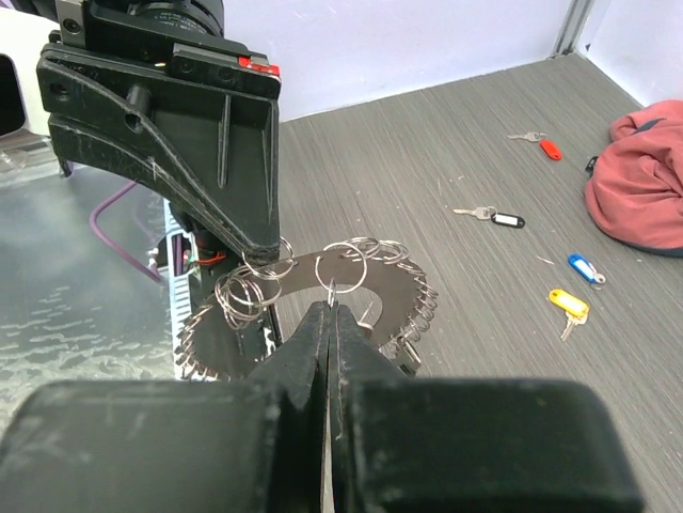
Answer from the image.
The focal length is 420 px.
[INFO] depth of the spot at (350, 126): 759 millimetres.
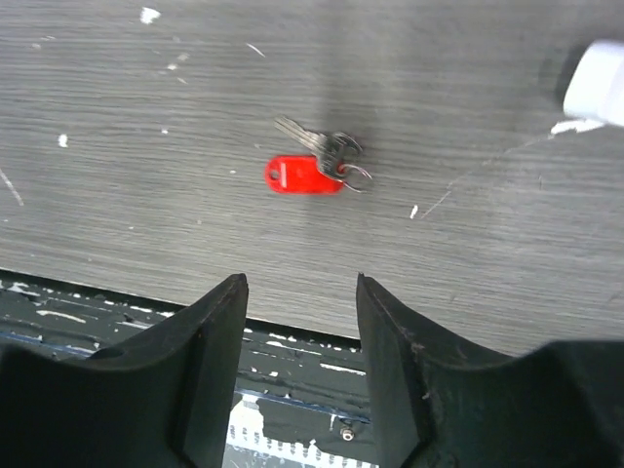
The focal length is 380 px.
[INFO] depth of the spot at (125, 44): 221 millimetres.
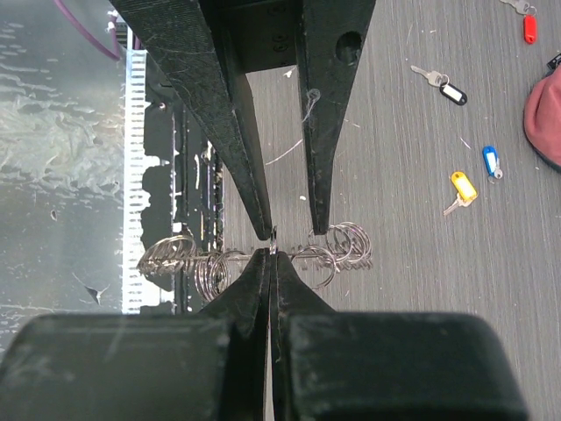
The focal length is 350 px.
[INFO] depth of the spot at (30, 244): 462 millimetres.
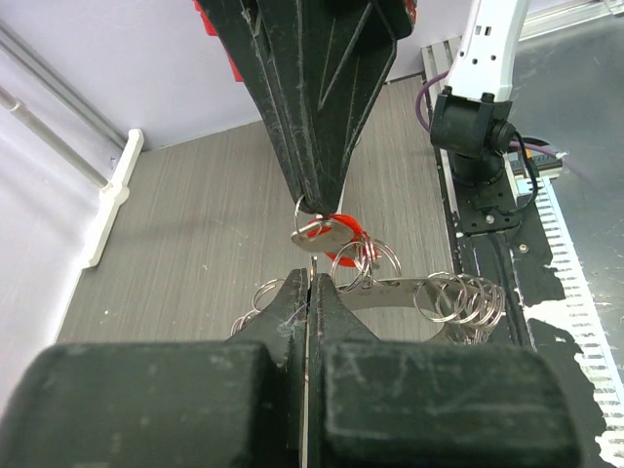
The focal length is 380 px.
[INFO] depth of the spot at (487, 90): 401 millimetres.
